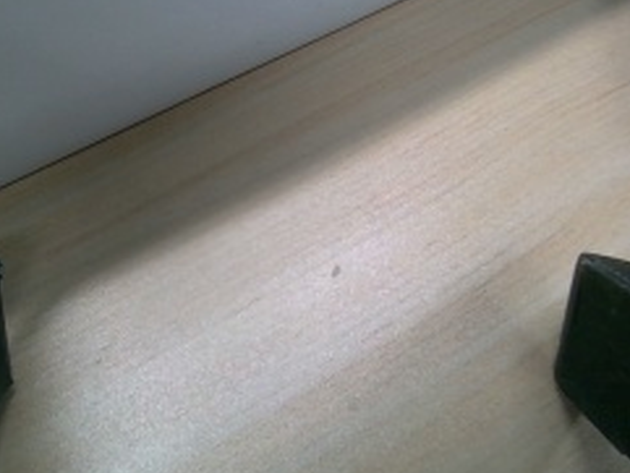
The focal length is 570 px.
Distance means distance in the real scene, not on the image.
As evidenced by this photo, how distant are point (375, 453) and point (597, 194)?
0.07m

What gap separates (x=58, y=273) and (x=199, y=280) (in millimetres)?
26

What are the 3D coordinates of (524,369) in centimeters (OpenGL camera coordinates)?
(3.6, -2.3, -10.5)

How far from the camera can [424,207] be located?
0.12 meters

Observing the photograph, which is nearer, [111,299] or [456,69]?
[111,299]

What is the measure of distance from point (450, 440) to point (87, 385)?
61 millimetres

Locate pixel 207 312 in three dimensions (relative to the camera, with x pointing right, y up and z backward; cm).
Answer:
(-1.9, -1.4, -9.9)

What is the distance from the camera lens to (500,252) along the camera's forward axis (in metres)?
0.12

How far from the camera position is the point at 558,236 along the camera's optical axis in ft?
0.39

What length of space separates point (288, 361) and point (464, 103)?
71 millimetres

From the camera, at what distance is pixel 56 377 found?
0.09m

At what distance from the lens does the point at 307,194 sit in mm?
114

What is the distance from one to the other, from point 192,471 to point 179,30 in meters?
0.07

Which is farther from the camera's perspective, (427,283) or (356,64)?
(356,64)

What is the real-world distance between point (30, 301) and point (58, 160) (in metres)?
0.03

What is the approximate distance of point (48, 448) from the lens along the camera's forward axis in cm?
8.5

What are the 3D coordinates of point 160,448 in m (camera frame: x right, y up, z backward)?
(-0.025, -0.034, -0.088)

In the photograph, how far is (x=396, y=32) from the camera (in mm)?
138

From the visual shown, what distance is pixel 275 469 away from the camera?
0.09 m

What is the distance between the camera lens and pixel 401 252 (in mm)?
111

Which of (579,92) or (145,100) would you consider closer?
(145,100)
